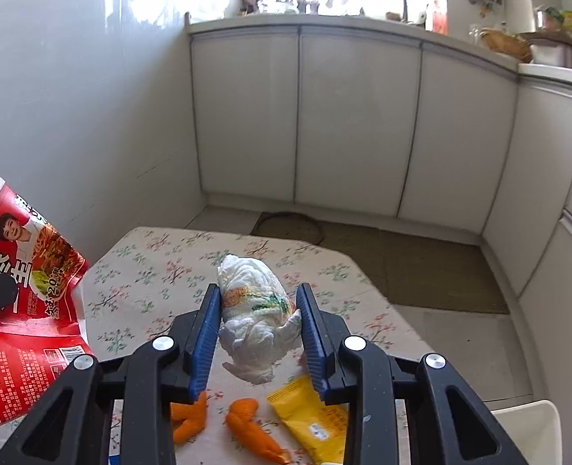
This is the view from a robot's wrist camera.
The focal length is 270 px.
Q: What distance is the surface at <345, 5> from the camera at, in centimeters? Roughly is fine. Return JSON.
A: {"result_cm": 103}
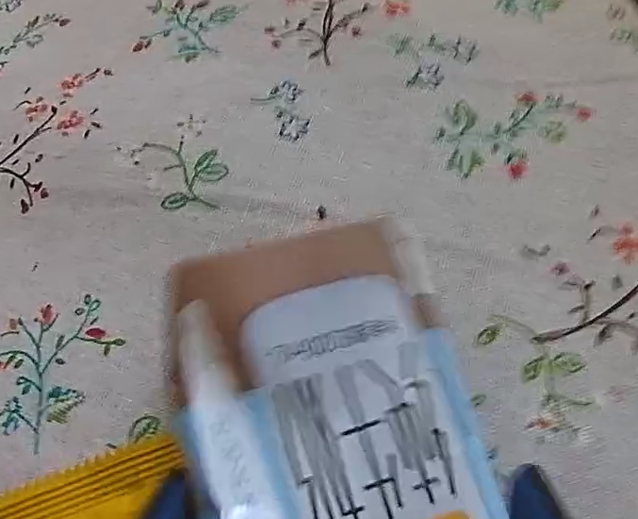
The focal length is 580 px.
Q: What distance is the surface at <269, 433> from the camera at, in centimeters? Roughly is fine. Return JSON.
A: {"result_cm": 10}
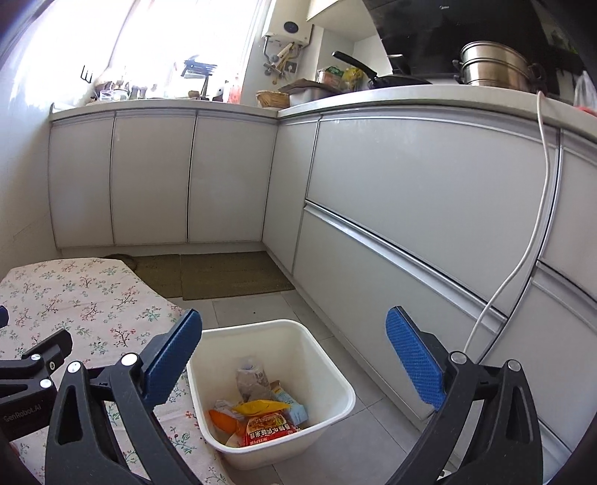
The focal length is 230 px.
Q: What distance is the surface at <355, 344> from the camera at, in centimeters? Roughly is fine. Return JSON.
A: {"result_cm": 60}
